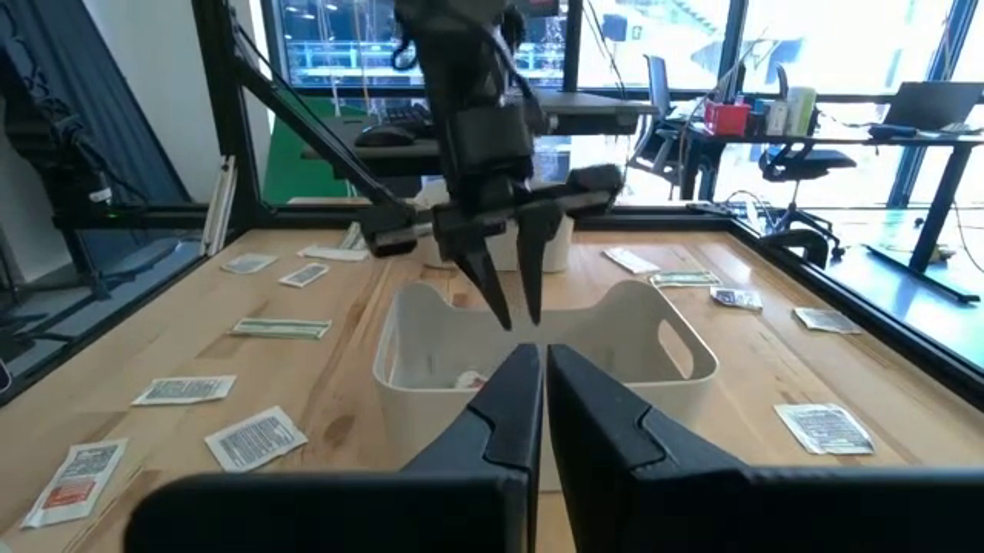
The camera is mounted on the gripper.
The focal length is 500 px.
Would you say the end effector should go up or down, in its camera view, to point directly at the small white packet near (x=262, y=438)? Down.
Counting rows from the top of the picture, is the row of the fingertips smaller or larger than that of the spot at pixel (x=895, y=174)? Larger.
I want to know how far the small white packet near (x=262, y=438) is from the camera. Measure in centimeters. 33.3 centimeters.
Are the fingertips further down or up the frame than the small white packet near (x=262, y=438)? Up.
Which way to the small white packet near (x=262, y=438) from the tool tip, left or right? Left.
